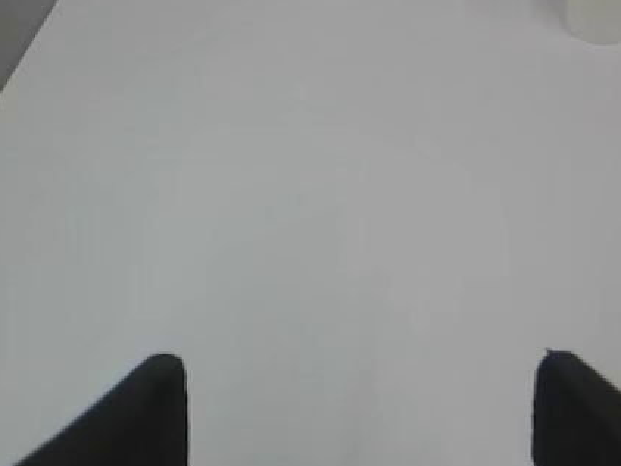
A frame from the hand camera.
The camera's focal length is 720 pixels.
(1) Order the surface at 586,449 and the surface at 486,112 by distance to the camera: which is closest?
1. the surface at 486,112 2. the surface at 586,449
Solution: 2
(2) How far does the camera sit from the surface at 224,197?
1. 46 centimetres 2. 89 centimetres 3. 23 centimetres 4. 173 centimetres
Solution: 1
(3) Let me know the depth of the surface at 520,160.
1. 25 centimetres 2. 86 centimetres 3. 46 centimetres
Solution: 3
